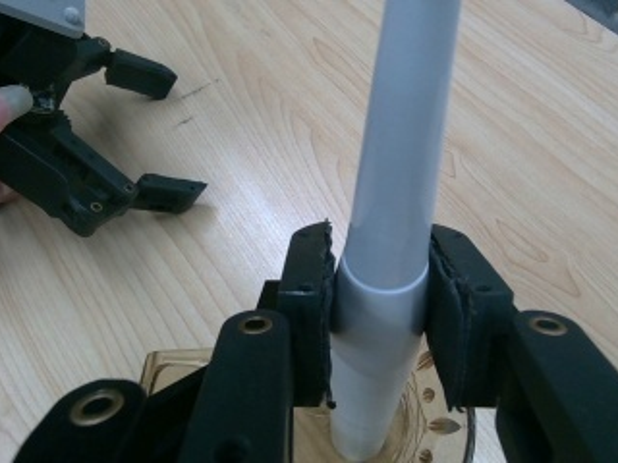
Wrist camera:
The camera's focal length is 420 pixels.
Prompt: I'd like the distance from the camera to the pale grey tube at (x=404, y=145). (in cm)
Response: About 7.5 cm.

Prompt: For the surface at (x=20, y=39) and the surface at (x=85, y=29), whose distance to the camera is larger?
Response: The surface at (x=85, y=29).

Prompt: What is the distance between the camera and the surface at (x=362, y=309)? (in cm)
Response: About 8.9 cm.

